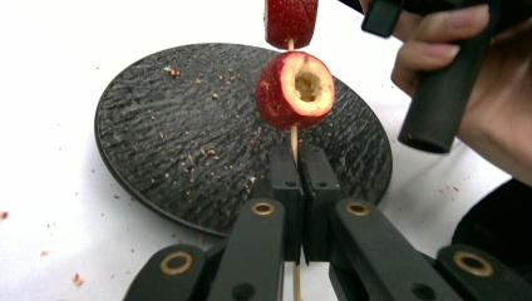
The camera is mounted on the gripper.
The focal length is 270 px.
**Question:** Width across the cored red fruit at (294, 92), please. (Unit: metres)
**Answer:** 0.03

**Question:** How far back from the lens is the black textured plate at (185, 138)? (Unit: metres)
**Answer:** 0.18

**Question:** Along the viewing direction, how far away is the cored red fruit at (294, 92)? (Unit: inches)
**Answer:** 4

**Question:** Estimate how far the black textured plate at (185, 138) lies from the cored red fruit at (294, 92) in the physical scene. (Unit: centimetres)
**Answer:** 11

